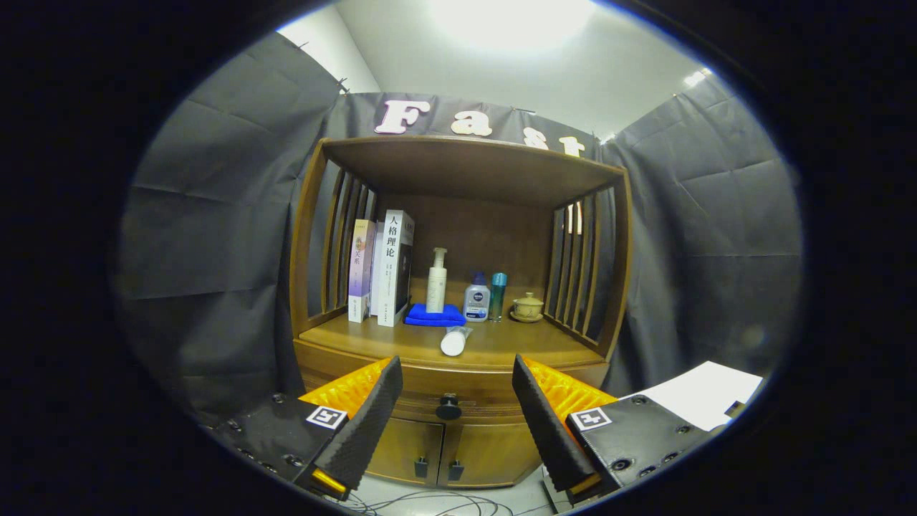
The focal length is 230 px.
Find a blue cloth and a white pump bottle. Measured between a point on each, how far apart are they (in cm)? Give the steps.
Blue cloth: at (418, 317), depth ≈ 48.2 cm
White pump bottle: at (438, 271), depth ≈ 54.4 cm
Difference in the image plane ≈ 11.8 cm
Depth difference = 54.4 − 48.2 = 6.2 cm
Distance = √(difference in the image plane² + depth difference²) = √(11.8² + 6.2²) = 13.3 cm
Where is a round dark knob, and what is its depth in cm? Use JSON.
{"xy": [447, 411], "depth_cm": 25.1}
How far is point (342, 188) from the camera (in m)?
0.44
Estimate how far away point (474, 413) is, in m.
0.30
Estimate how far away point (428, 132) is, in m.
1.10
